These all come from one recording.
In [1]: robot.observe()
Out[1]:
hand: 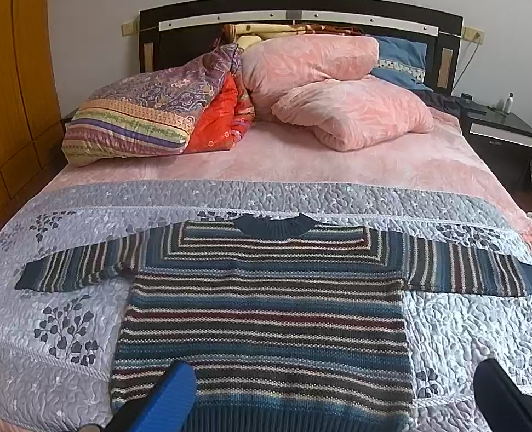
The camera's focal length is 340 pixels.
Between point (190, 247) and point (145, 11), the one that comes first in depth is point (190, 247).
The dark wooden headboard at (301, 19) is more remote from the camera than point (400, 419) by 131.2 centimeters.
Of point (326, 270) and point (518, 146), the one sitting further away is point (518, 146).
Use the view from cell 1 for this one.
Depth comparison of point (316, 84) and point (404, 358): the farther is point (316, 84).
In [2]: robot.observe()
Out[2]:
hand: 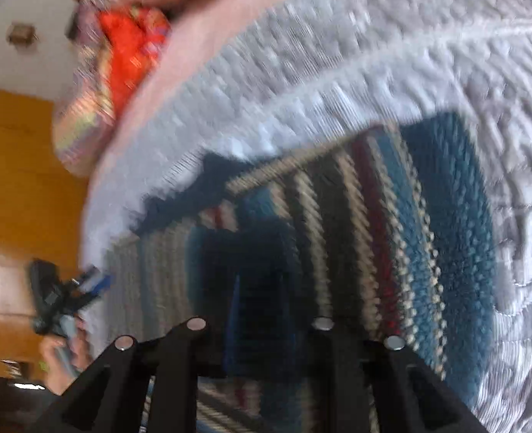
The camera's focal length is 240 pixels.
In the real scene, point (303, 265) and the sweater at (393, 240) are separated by 4.7 centimeters, point to point.
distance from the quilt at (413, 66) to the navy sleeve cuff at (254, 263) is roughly 16.8 centimeters
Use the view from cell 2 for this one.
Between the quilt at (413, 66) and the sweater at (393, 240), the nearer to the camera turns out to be the sweater.
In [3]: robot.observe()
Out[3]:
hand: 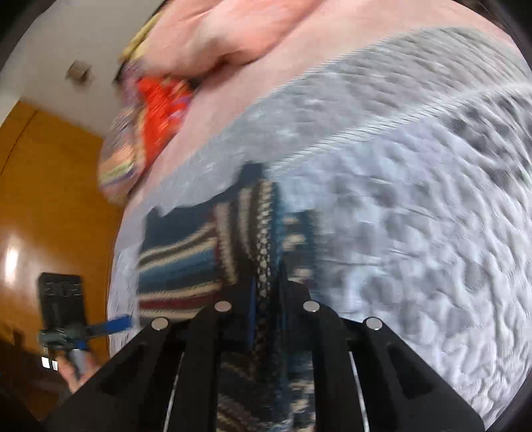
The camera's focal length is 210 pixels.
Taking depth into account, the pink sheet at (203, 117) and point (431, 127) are 53.2 centimeters apart.
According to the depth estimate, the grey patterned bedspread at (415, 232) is 12.7 centimeters from the camera.
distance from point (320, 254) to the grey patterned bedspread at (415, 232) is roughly 8.4 centimeters
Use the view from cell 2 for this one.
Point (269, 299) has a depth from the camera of 12.6 centimeters.
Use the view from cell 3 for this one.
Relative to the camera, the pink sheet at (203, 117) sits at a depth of 49.9 centimeters.
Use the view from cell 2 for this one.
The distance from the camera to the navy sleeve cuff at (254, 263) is 13.9 centimeters.
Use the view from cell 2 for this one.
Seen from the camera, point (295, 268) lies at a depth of 11.9 centimeters.
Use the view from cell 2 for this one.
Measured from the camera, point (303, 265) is 11.7 centimeters away.
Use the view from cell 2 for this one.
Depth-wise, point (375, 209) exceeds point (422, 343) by 2.6 centimeters.
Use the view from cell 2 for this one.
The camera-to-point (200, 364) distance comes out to 6.7 centimeters.
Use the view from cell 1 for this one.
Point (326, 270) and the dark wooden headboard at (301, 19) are 162.8 centimeters apart.
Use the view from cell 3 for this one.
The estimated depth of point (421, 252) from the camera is 11.9 centimeters.
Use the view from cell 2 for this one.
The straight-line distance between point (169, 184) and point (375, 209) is 26.0 centimeters.
